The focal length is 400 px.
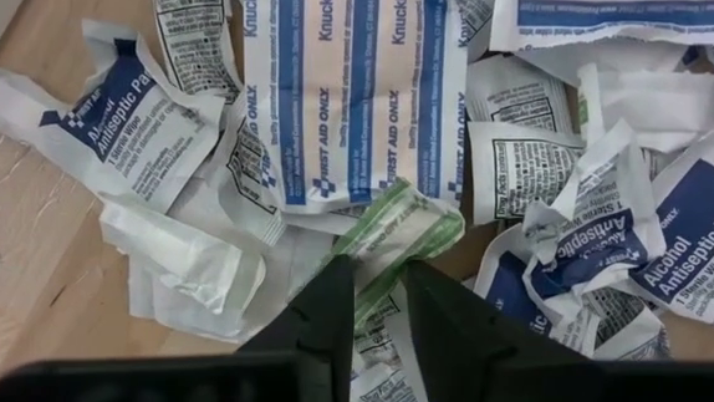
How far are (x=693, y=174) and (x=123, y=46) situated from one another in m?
0.163

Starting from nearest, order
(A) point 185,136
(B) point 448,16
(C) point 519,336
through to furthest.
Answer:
(C) point 519,336 < (B) point 448,16 < (A) point 185,136

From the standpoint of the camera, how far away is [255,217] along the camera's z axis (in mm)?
118

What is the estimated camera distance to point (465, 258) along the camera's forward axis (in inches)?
4.71

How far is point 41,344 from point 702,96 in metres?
0.217

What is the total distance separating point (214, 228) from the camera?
0.400ft

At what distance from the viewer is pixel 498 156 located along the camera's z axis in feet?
0.349

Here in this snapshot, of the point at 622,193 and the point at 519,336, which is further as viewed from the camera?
the point at 622,193

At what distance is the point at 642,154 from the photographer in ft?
0.347

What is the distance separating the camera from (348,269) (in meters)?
0.098

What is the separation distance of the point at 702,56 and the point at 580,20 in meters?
0.039

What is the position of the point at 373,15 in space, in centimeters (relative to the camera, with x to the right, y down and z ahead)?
(0.4, -4.6, 9.9)

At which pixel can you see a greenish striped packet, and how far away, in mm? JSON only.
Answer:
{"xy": [406, 230], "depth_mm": 101}

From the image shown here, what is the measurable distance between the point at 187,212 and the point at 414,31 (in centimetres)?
8.4

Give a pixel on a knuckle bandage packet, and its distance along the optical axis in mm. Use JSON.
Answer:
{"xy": [357, 84], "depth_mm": 102}

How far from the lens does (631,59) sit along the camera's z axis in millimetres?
105

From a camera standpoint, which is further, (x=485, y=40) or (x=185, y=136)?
(x=185, y=136)

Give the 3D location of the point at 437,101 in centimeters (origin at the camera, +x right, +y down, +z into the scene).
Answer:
(1.9, -2.4, 9.9)

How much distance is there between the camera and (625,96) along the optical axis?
106 mm
